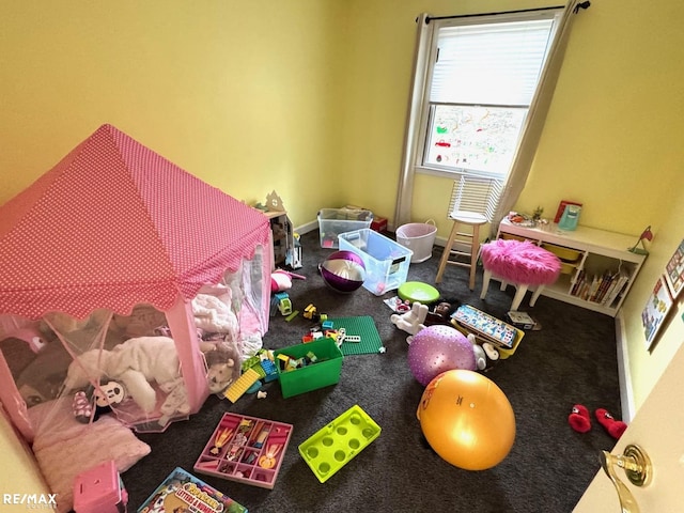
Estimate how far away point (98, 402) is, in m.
1.378
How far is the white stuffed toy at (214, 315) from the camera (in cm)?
176.1
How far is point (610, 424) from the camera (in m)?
1.548
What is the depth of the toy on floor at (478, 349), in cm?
185.4
